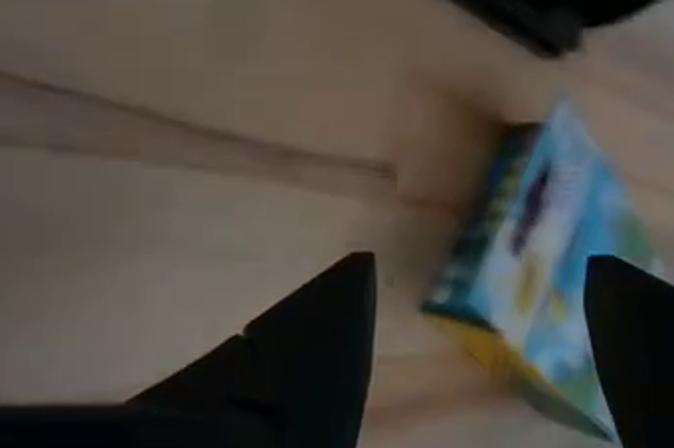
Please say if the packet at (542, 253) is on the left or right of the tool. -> The lateral correction needed for the packet at (542, 253) is to the right.
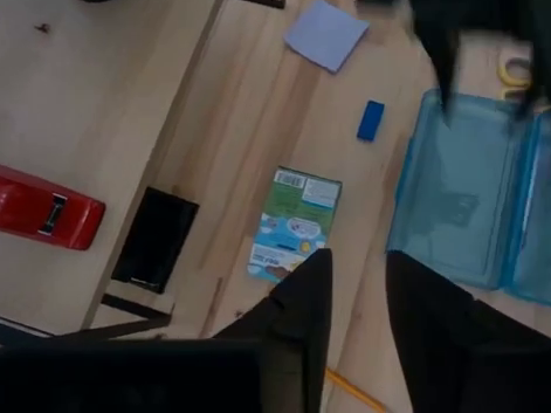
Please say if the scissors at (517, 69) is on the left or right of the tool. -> The lateral correction needed for the scissors at (517, 69) is to the right.
